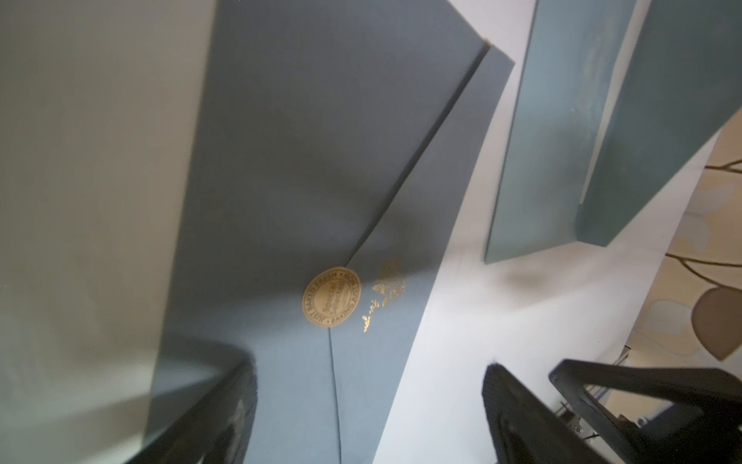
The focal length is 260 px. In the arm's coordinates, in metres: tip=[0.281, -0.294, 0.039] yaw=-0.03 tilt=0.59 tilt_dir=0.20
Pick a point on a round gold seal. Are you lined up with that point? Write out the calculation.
Round gold seal: pixel (332, 296)
Where the gripper would land: (341, 338)
Gap right in the image ≈ -0.003 m
Gap up in the image ≈ 0.021 m
Image right, in the arm's axes = (cos(yaw), sin(yaw)) = (cos(-0.03), sin(-0.03)) = (1.000, -0.030)
Image up, in the arm's axes = (-sin(yaw), cos(yaw)) = (0.030, 1.000)
Move = gap right · image right + gap up · image up = -0.003 · (1.000, -0.030) + 0.021 · (0.030, 1.000) = (-0.002, 0.021) m
Target = tip + move = (0.281, -0.294) + (-0.002, 0.021) = (0.279, -0.273) m
Distance to move = √((-0.002)² + 0.021²) = 0.021 m
Lined up (within 0.02 m)? 0.021 ≥ 0.02, so no
